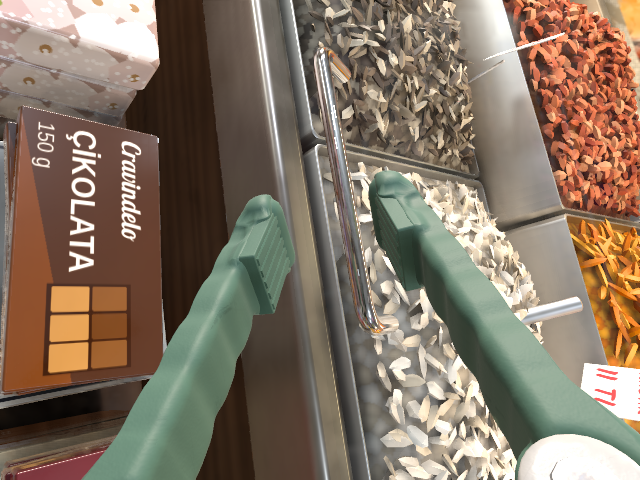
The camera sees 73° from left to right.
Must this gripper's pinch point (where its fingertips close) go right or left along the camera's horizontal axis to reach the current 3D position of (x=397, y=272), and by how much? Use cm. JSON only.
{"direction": "right", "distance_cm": 2.3}

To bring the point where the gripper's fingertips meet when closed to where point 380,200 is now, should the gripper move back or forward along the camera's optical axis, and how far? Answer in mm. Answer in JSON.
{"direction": "back", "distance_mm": 22}

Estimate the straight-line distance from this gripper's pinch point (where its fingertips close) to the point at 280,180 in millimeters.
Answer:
133

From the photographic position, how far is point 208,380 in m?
0.112

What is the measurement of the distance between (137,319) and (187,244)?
0.212m

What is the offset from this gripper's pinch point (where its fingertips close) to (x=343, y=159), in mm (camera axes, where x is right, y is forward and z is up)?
(8, 53, 35)

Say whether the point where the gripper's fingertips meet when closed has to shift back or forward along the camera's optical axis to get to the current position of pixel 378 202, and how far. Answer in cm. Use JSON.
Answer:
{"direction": "back", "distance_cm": 1.9}

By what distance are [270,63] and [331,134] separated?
0.412ft

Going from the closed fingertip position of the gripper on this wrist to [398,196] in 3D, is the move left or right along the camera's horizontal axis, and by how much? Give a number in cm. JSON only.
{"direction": "right", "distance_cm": 2.4}

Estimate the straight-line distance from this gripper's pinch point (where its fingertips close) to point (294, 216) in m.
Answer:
0.124

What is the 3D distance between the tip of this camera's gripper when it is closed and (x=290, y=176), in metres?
0.137

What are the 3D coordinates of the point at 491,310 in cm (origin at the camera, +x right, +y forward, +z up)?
(4.0, 10.0, -1.6)

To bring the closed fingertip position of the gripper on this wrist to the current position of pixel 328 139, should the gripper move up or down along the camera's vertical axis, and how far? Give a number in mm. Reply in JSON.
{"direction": "up", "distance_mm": 46}

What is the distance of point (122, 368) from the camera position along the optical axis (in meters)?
0.248

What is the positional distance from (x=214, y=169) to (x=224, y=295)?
31.6 cm

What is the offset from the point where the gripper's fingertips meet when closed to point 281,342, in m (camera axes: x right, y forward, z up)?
(-0.030, 0.113, -0.076)

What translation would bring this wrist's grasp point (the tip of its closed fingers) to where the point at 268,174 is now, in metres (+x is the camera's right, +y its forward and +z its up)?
(-0.041, 0.131, 0.039)

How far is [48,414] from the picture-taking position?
1.345ft

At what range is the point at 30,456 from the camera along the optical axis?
248 millimetres

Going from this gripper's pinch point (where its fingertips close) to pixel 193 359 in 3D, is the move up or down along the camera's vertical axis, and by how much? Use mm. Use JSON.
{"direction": "down", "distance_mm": 38}
